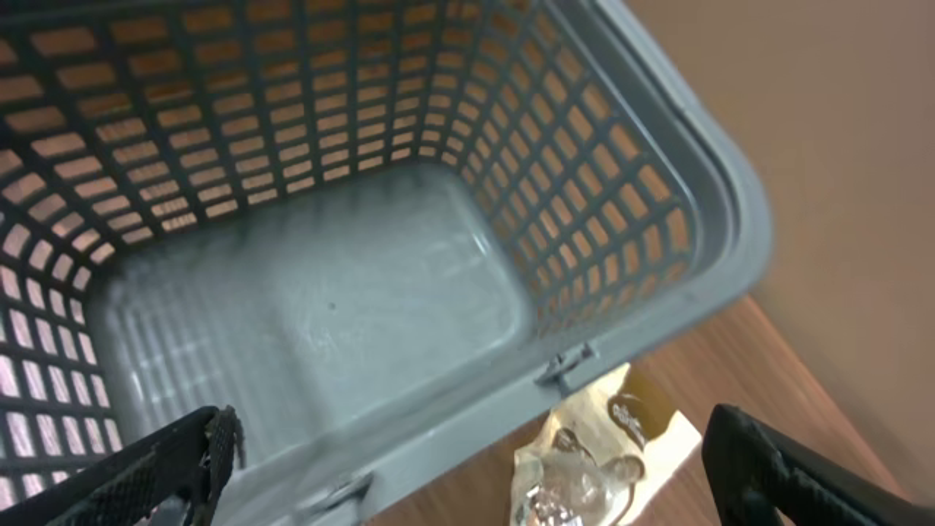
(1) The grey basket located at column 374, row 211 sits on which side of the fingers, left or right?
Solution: Confirmed: left.
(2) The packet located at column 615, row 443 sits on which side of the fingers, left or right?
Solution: Confirmed: right.
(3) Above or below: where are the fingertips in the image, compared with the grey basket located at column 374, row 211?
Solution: The fingertips appear below the grey basket located at column 374, row 211 in the image.
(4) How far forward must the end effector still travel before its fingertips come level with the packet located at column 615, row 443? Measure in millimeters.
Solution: 247 mm in the pointing direction.
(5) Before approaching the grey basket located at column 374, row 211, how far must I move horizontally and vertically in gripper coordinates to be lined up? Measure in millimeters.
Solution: Go 95 mm left and 91 mm down.
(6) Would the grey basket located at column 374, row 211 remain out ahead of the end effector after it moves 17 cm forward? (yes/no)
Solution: Yes
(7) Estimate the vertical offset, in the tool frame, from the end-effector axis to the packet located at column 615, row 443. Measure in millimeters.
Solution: It's 267 mm down.
